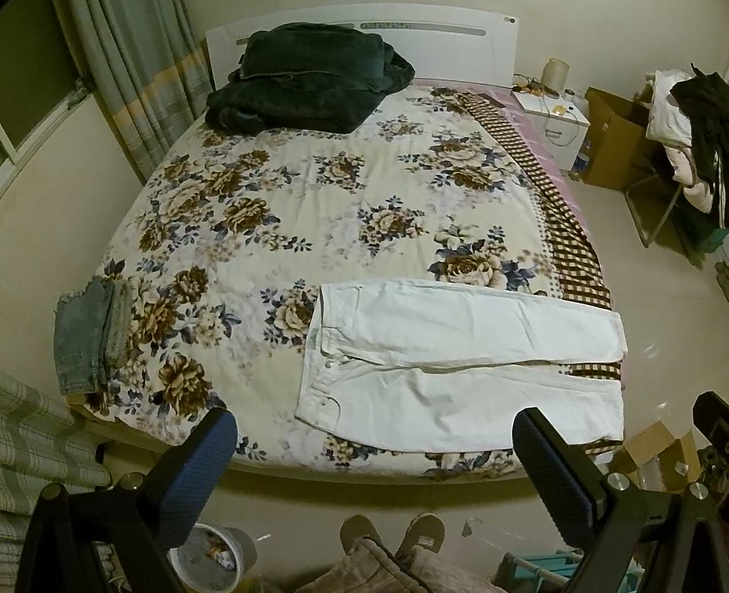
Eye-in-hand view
- estimated 3D distance, point x=277, y=397 to the bed at x=273, y=225: 21.4 inches
